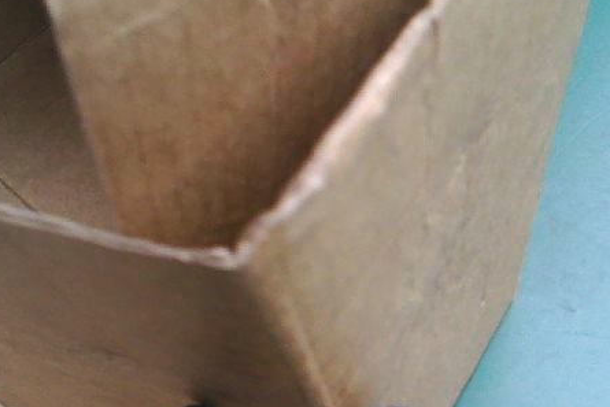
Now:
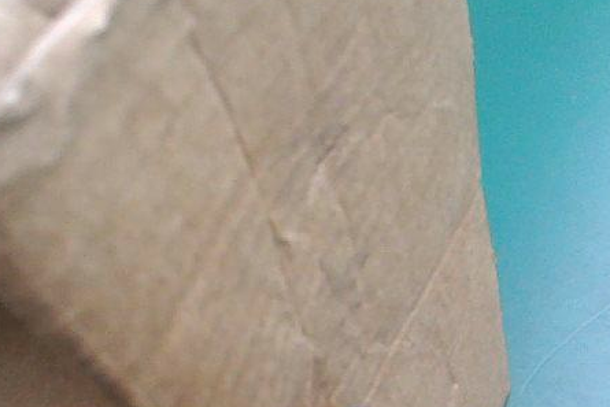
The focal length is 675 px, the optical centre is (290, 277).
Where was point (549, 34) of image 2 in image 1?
out of view
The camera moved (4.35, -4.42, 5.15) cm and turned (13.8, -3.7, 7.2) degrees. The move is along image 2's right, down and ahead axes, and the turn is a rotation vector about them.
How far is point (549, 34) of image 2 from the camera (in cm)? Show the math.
Same point in image 1: out of view, so can't triangulate
Estimated depth ~ 31.7 cm
